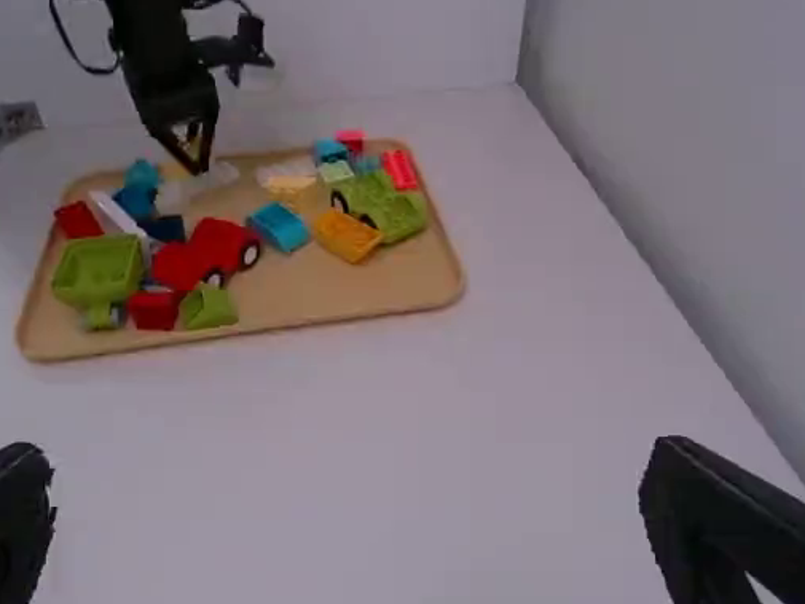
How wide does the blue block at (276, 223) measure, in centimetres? Around 3.8 centimetres, I'd say.
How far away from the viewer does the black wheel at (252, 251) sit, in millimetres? The camera is 571 millimetres from the black wheel at (252, 251).
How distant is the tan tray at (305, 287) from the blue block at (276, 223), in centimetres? Roughly 7.5 centimetres.
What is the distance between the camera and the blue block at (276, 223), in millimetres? Depth: 589 millimetres.
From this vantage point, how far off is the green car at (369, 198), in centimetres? Roughly 60.9 centimetres from the viewpoint.
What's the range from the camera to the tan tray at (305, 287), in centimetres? The camera is 55.0 centimetres from the tan tray at (305, 287).
